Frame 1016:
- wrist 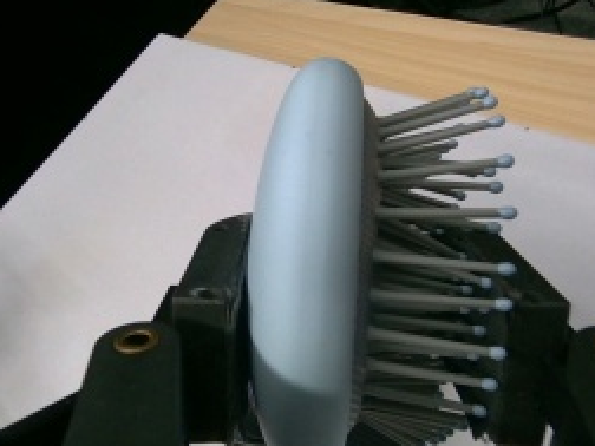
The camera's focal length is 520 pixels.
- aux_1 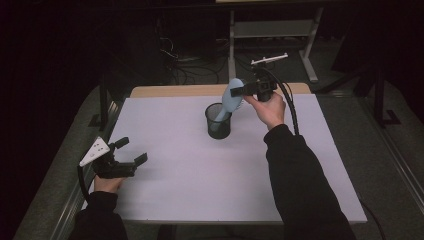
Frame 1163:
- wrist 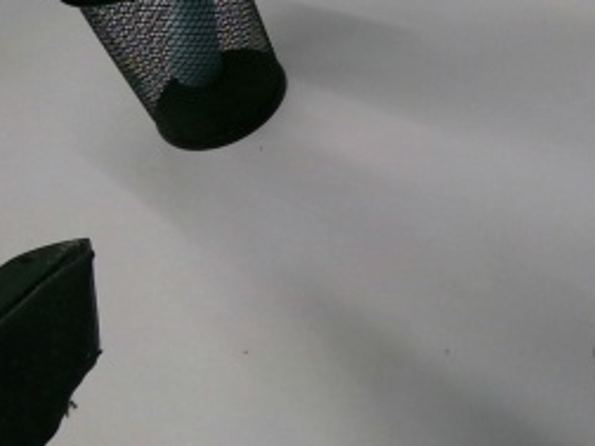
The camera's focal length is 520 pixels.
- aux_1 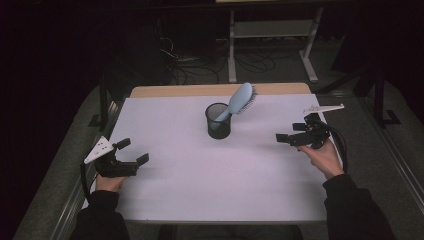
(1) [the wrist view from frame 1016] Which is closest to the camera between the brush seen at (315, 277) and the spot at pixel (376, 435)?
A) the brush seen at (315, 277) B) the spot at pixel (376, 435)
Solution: A
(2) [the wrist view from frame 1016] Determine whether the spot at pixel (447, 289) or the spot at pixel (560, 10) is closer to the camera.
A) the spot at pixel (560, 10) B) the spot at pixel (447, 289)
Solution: B
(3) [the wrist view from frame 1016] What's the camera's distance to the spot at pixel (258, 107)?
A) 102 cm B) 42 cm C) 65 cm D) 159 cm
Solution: B
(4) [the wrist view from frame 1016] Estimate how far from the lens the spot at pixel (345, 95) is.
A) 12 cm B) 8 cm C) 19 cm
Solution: B
